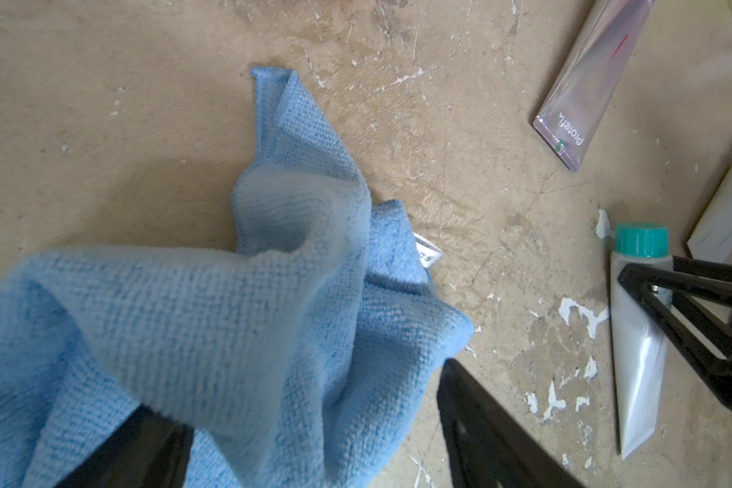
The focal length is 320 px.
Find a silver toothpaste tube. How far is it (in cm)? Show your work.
Pixel: (569, 116)
Edges: (575, 41), (626, 65)
Apparent span = √((626 - 575)² + (65 - 41)²) = 56 px
True span ≈ 4.1 cm
Depth = focal length · true span / apparent span = 320 · 4.1 / 56 = 23.4 cm
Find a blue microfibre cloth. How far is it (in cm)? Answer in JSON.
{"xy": [199, 326], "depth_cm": 7.0}
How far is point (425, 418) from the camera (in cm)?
17.0
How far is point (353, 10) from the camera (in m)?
0.167
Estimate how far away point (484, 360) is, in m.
0.188
